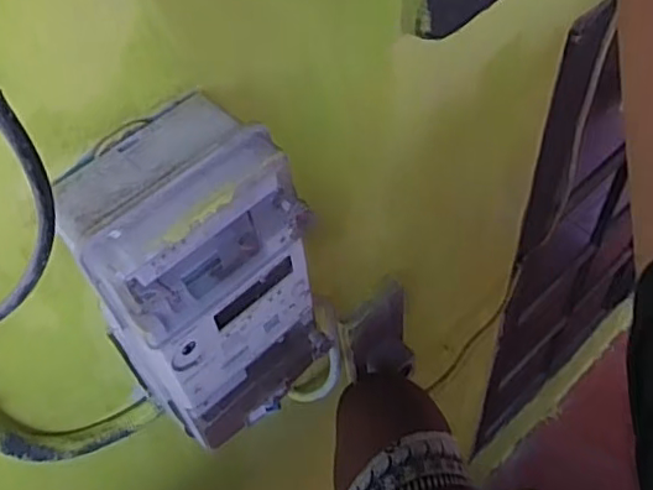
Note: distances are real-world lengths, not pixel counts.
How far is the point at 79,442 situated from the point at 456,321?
2.804 feet

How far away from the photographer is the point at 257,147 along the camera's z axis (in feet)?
1.378

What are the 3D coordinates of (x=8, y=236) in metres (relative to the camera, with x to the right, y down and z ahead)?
(-0.194, -0.005, 0.425)

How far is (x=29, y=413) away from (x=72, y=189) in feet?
0.729

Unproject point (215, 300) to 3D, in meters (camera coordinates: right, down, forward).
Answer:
(-0.073, 0.036, 0.462)

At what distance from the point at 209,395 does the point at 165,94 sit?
228 millimetres

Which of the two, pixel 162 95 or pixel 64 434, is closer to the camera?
pixel 162 95

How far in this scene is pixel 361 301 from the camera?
34.20 inches

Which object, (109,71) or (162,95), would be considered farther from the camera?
(162,95)

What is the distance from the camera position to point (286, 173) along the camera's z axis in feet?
1.407

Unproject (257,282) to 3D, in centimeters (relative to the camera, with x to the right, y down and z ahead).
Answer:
(-4.7, 2.6, 47.5)

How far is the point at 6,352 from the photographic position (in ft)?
1.591

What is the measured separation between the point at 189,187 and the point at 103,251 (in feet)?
0.200

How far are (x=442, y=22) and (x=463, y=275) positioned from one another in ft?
2.550

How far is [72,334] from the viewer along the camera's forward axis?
1.765 ft

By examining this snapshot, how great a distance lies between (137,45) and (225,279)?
156 millimetres

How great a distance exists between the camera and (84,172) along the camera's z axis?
422mm

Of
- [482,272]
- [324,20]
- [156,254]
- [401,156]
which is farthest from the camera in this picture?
[482,272]

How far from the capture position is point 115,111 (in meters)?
0.431

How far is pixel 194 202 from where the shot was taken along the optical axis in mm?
399

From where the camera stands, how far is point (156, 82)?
1.451ft

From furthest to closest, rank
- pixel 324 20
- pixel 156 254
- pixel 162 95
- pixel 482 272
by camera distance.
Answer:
1. pixel 482 272
2. pixel 324 20
3. pixel 162 95
4. pixel 156 254
